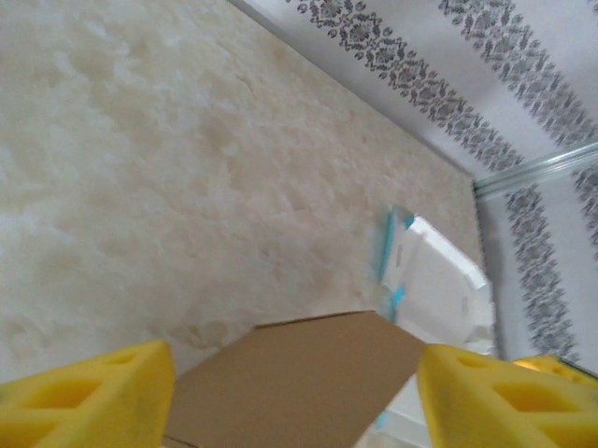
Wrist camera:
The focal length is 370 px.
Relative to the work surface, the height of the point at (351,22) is 0.073 meters.
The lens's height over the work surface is 0.325 meters.
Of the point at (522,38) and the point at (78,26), the point at (78,26) is lower.
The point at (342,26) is 0.059 meters above the work surface.
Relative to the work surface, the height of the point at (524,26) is 0.233 meters.
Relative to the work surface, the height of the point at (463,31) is 0.172 meters.
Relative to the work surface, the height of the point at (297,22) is 0.022 meters.
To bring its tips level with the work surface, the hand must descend 0.248 meters.
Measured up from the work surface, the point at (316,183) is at 0.000 meters.
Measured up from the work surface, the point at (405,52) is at 0.093 meters.
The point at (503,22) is 0.217 meters above the work surface.
